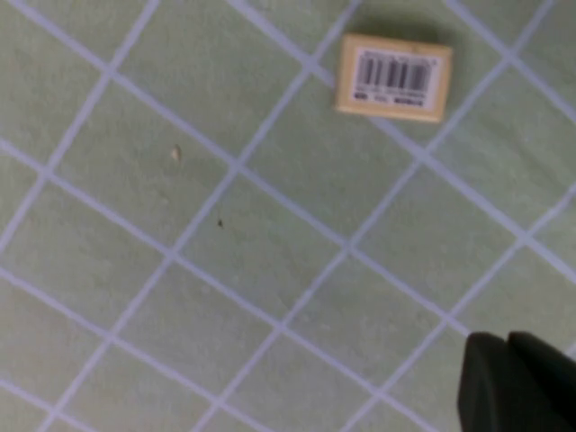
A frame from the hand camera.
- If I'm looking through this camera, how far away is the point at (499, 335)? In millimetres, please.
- 214 mm.
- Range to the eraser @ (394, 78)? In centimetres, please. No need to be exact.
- 18 cm.
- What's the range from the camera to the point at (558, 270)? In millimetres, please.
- 207 mm.
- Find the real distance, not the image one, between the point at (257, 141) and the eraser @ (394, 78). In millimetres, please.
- 50 mm.
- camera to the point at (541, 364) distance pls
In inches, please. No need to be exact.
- 4 in.
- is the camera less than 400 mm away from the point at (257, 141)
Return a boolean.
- True
